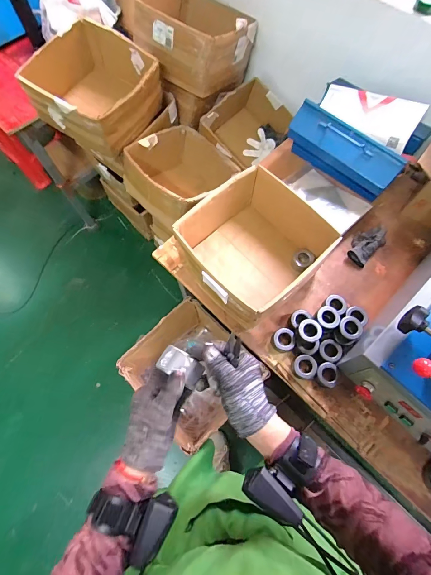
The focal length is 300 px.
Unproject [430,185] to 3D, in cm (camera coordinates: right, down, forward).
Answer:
(60.6, -28.8, 83.4)

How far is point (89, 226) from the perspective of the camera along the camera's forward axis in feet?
5.422

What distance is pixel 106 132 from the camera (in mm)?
905

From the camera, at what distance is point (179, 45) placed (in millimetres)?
939

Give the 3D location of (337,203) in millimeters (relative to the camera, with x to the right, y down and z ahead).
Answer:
(384, -263, 930)

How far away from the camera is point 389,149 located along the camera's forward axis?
0.799 m

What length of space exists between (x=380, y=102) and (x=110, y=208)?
1.358 m

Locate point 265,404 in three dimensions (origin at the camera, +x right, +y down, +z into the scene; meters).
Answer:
(0.062, 0.145, 0.368)

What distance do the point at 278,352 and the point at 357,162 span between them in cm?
59.1

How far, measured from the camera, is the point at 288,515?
33.1 cm

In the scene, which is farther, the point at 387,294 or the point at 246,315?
the point at 387,294

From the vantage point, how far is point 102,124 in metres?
0.881

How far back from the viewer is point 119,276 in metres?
1.563

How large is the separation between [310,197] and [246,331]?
48.6 centimetres

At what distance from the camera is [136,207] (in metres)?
1.297

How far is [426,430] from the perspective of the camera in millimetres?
638

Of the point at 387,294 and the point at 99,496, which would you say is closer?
the point at 99,496

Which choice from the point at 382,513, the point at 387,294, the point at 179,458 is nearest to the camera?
the point at 382,513

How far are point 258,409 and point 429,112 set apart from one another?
977mm

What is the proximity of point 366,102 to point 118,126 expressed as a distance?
750 mm

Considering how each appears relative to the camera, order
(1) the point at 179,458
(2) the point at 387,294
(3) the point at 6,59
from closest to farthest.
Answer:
(1) the point at 179,458, (2) the point at 387,294, (3) the point at 6,59

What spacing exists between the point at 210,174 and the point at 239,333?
2.527 feet

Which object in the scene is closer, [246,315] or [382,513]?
[382,513]
